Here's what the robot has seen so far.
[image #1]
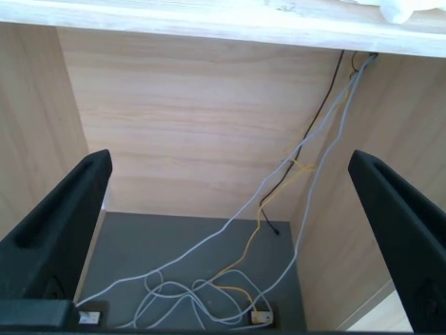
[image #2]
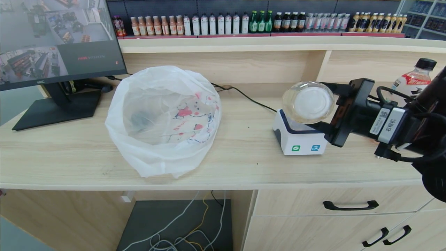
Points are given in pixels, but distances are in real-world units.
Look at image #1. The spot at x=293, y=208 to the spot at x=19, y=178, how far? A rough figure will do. approx. 895 mm
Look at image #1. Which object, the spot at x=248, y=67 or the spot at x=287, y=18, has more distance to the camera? the spot at x=248, y=67
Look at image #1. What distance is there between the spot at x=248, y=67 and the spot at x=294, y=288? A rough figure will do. approx. 752 mm
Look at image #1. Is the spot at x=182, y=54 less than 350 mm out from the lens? no
